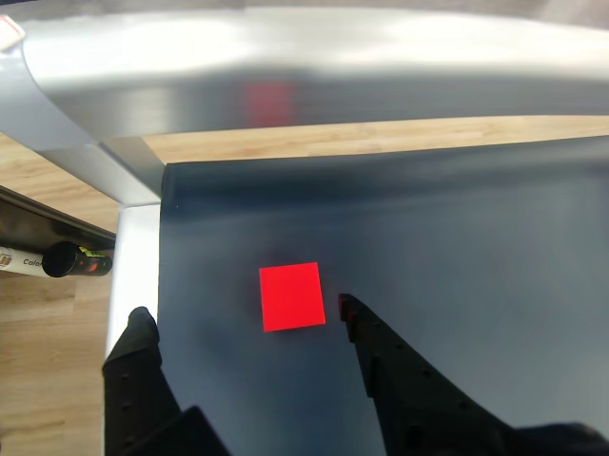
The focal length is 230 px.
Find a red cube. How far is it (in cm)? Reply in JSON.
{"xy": [292, 297], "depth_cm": 11.5}
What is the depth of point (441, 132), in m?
1.093
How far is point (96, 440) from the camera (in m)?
0.704
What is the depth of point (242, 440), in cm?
12.1
